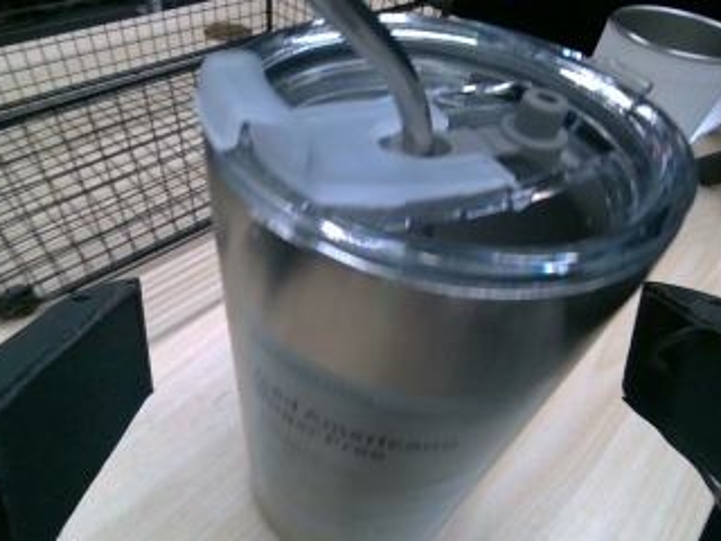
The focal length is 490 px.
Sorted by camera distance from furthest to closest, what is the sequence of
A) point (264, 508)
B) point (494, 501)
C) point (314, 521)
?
point (494, 501), point (264, 508), point (314, 521)

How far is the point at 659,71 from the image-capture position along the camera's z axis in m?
0.295

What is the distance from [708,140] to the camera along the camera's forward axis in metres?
0.444

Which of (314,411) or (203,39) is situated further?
(203,39)

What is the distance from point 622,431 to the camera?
23.3 centimetres

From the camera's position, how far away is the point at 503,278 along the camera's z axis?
0.068 metres

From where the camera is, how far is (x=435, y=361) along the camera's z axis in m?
0.077

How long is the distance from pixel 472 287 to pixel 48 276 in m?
0.257

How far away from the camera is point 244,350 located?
4.07 inches

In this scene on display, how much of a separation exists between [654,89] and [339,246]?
1.028 feet

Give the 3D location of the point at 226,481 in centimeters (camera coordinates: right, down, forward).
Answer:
(-5.6, 8.7, 20.0)

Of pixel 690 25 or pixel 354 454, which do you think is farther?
pixel 690 25

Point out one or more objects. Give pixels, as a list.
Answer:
- metal straw (384, 68)
- clear lid (449, 170)

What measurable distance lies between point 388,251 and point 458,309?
13 mm

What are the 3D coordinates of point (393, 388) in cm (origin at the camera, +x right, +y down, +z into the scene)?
(0.5, 2.0, 8.2)

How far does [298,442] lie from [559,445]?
0.164 m

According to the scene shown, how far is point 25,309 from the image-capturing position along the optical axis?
0.240m

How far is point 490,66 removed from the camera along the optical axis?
12.6cm
